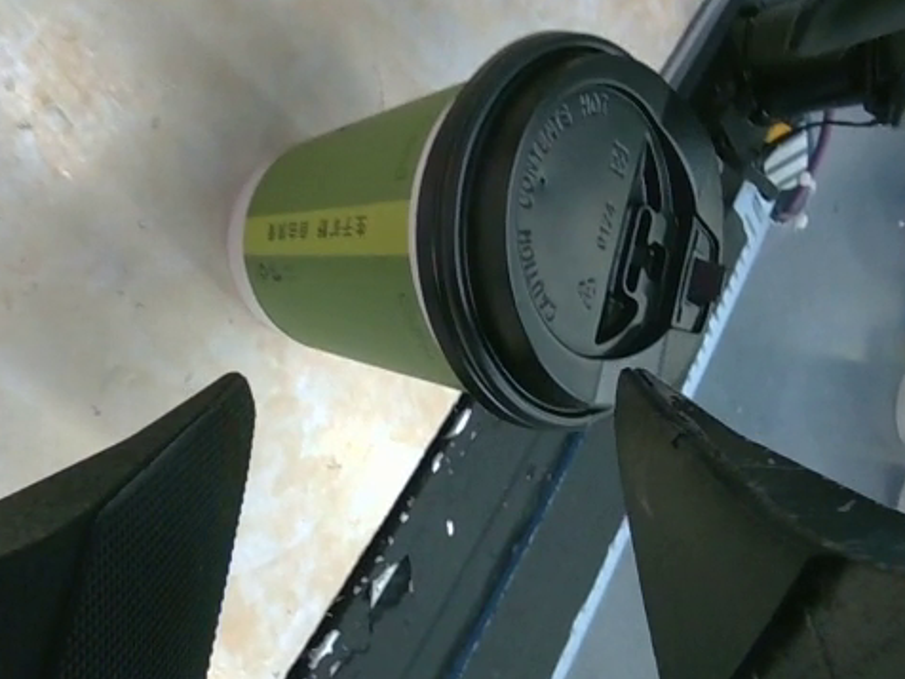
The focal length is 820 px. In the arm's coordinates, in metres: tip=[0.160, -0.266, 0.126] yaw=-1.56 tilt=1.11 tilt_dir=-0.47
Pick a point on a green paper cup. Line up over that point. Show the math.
Green paper cup: pixel (472, 240)
Where the gripper would land: (158, 367)
Gap right in the image: about 0.014 m
Gap up in the image: about 0.028 m
Image right, in the arm's axes = (cos(yaw), sin(yaw)) = (cos(-1.56), sin(-1.56)) = (0.011, -1.000)
Image up, in the arm's axes = (-sin(yaw), cos(yaw)) = (1.000, 0.011)
Move = gap right * image right + gap up * image up = 0.014 * (0.011, -1.000) + 0.028 * (1.000, 0.011) = (0.028, -0.014) m
Target = tip + move = (0.160, -0.266) + (0.028, -0.014) = (0.188, -0.280) m
Length of the move = sqrt(0.028^2 + (-0.014)^2) = 0.031 m
Lined up before the move (within 0.02 m)? 0.031 >= 0.02, so no
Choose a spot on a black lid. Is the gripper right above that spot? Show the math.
Black lid: pixel (569, 212)
Where the gripper would land: (158, 367)
Gap right in the image: about 0.036 m
Gap up in the image: about 0.036 m
Image right, in the arm's axes = (cos(yaw), sin(yaw)) = (cos(-1.56), sin(-1.56)) = (0.011, -1.000)
Image up, in the arm's axes = (-sin(yaw), cos(yaw)) = (1.000, 0.011)
Move = gap right * image right + gap up * image up = 0.036 * (0.011, -1.000) + 0.036 * (1.000, 0.011) = (0.036, -0.036) m
Target = tip + move = (0.160, -0.266) + (0.036, -0.036) = (0.196, -0.302) m
Length of the move = sqrt(0.036^2 + (-0.036)^2) = 0.051 m
Lined up (within 0.02 m)? 0.051 >= 0.02, so no
